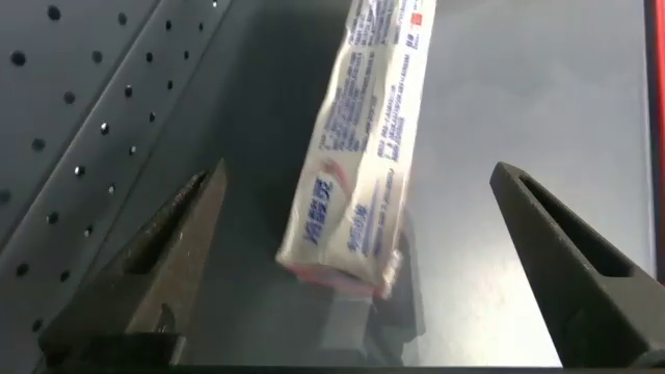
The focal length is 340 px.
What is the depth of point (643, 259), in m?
0.164
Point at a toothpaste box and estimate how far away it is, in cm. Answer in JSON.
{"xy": [340, 250], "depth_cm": 10.5}
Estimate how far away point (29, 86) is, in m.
0.131
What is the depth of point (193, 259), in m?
0.096
